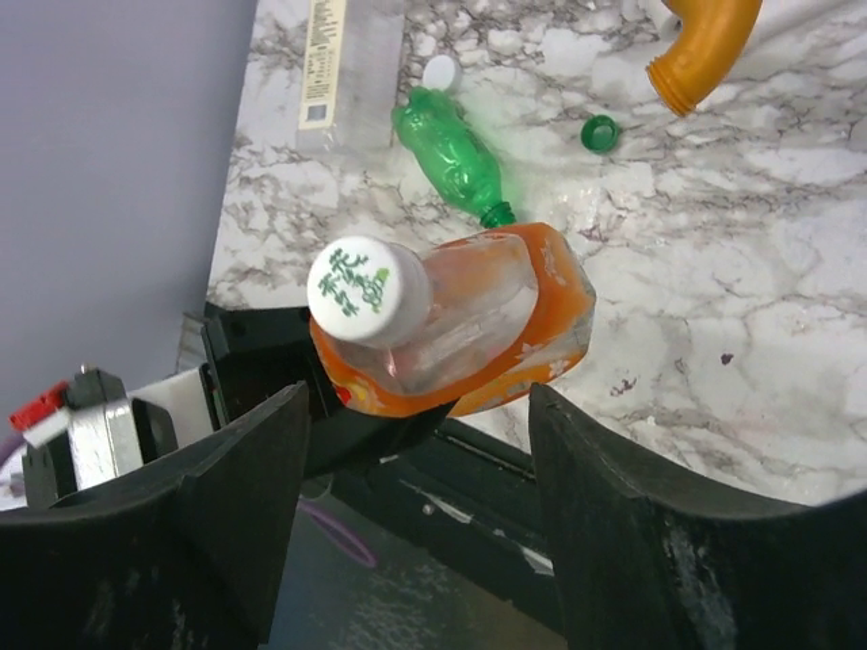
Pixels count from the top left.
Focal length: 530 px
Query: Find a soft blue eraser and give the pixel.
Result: This photo doesn't show any soft blue eraser.
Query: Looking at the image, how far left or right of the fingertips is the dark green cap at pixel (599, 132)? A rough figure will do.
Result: 144 millimetres to the right
